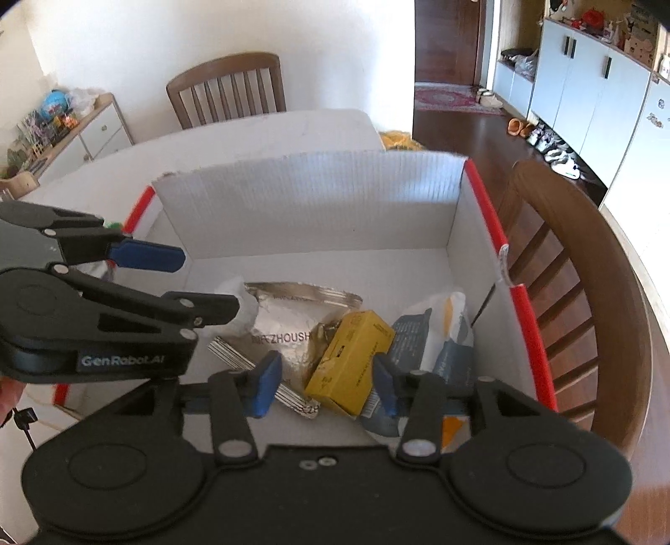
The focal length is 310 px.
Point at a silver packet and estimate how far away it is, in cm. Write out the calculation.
Location: (296, 322)
Endpoints: (247, 291), (327, 344)
Size in pixels = √((327 − 247)² + (344 − 291)²) = 96 px
Physical size ≈ 7.6 cm
Depth = focal length × physical size ÷ size in pixels = 310 × 7.6 ÷ 96 = 24.5 cm
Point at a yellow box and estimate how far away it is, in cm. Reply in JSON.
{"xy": [340, 383], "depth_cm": 19.5}
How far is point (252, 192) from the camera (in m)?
0.256
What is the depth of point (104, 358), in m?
0.082
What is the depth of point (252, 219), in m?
0.281
